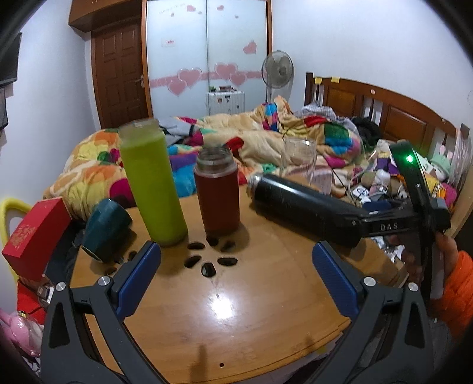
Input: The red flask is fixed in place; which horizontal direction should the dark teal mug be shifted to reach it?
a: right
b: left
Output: a
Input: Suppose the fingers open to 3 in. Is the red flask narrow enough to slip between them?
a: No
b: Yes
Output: b
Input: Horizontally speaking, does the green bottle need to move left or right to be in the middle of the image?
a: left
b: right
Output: b
